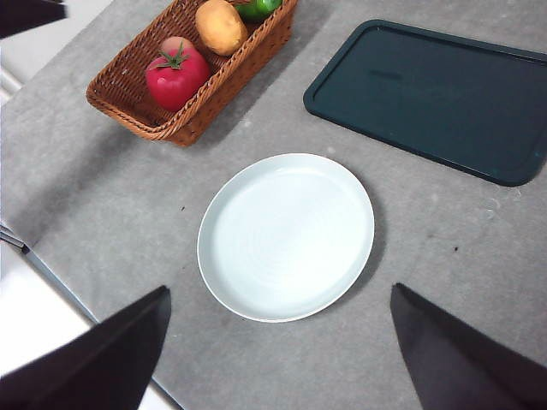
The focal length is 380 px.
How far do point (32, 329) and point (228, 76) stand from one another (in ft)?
1.215

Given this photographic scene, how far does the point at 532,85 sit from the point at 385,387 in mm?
332

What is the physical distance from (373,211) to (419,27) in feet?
0.840

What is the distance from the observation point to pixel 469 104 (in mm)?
404

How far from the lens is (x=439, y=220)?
0.360 metres

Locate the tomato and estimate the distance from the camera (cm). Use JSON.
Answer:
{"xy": [176, 74], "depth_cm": 47.8}

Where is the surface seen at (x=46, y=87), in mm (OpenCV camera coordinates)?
(-402, -208, 695)

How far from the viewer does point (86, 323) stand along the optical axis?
16.89 inches

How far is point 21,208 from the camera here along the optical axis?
55.7 cm

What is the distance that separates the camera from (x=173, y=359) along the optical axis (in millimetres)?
378

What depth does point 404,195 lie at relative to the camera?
38.3 centimetres

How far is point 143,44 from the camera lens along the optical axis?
21.88 inches

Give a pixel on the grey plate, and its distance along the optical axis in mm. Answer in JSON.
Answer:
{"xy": [288, 235], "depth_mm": 398}

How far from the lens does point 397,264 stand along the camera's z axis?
0.353m

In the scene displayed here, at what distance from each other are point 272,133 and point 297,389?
0.288 m

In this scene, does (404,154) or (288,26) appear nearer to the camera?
(404,154)

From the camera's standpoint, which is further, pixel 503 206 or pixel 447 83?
pixel 447 83

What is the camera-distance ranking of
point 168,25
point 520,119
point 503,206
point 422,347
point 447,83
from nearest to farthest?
point 422,347 → point 503,206 → point 520,119 → point 447,83 → point 168,25

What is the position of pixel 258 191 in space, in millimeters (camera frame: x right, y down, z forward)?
(-16, -16, 435)
